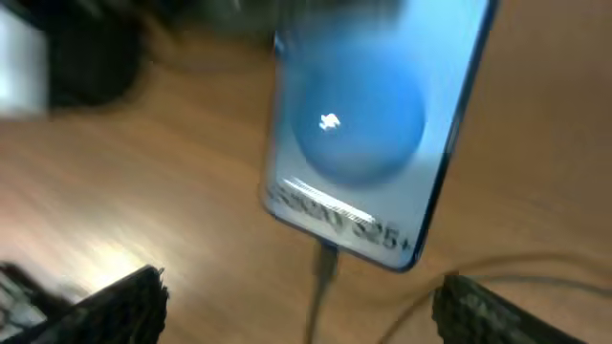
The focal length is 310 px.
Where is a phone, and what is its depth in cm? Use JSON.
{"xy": [375, 82], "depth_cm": 11.2}
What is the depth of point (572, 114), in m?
0.30
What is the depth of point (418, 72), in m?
0.10
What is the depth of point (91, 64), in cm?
17.8
